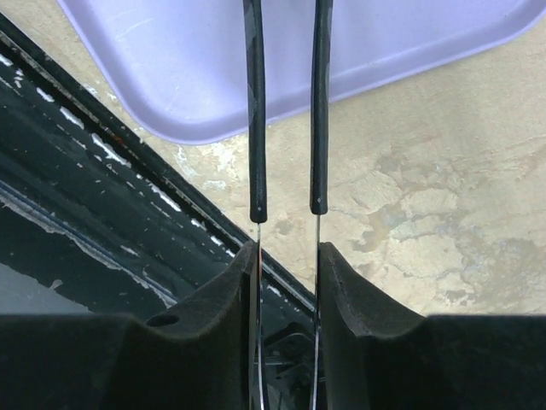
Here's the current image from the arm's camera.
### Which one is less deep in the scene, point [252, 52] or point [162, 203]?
point [252, 52]

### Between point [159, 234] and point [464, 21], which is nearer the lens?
point [464, 21]

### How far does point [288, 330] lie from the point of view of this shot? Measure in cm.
32.2

